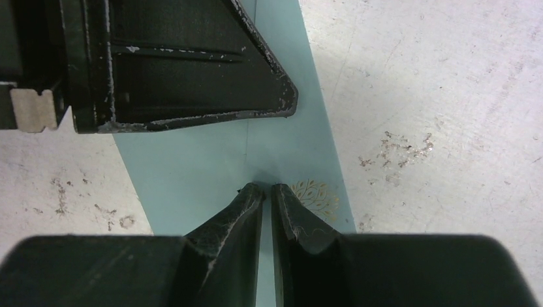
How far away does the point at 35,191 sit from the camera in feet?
0.521

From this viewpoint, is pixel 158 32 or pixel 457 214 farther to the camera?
pixel 457 214

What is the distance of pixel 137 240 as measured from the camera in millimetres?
33

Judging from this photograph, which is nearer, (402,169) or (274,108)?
(274,108)

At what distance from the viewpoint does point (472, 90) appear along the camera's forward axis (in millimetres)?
138

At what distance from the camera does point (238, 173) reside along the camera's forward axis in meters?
0.152

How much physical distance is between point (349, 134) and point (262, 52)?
0.063 metres

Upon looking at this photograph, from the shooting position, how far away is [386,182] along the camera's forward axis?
0.150 metres

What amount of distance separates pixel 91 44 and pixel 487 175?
0.181 meters

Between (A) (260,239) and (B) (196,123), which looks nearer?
(B) (196,123)

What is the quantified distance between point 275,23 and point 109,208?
135 mm

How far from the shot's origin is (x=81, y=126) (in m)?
0.076

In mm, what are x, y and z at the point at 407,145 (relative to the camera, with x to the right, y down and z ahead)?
(70, -4, 145)

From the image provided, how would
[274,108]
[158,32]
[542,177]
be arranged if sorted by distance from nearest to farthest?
1. [158,32]
2. [274,108]
3. [542,177]

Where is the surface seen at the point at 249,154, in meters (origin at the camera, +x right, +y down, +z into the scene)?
(-0.011, 0.000, 0.149)

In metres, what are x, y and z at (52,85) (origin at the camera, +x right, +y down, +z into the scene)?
(-0.049, -0.015, 0.062)

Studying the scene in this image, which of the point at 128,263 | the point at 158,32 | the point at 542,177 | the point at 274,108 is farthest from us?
the point at 542,177

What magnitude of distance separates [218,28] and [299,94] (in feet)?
0.183

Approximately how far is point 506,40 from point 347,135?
0.086 m

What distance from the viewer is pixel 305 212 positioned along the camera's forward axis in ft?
0.319

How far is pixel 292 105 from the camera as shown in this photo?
0.129 meters

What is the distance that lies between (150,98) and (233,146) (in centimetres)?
6.2

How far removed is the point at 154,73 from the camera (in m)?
0.091
